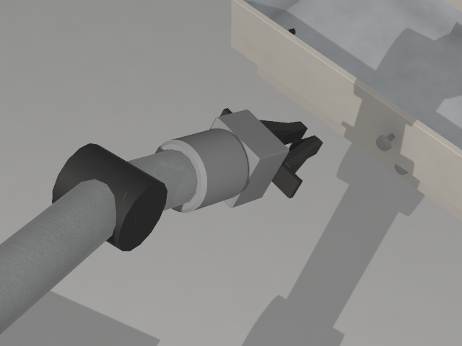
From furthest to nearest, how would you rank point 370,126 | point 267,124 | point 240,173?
point 370,126, point 267,124, point 240,173

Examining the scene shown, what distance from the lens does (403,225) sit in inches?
86.66

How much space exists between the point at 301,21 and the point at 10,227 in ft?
2.184

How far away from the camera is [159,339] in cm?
204.7

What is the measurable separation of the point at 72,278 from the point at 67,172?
133.6 cm

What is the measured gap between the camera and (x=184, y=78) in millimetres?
2423

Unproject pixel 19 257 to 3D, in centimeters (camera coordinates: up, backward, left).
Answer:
(-5.2, -70.9, 12.9)

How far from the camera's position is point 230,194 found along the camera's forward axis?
0.901 metres

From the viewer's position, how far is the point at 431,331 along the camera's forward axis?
206.1cm

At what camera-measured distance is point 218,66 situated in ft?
8.023

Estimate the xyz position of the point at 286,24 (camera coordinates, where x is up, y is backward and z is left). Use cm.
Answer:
(27.2, -213.7, -10.1)

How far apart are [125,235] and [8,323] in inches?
5.44

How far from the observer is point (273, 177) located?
946mm

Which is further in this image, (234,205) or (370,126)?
(370,126)

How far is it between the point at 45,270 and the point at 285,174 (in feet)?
0.904

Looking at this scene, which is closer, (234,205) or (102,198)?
(102,198)

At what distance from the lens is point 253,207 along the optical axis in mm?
2224

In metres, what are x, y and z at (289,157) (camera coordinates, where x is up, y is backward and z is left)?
(0.013, -0.953, -0.048)

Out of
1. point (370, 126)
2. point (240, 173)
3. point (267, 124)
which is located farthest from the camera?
point (370, 126)

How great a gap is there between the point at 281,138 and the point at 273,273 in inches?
46.06

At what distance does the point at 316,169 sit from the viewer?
7.486ft

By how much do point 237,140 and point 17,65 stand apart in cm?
161.8

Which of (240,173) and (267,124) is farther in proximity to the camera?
(267,124)
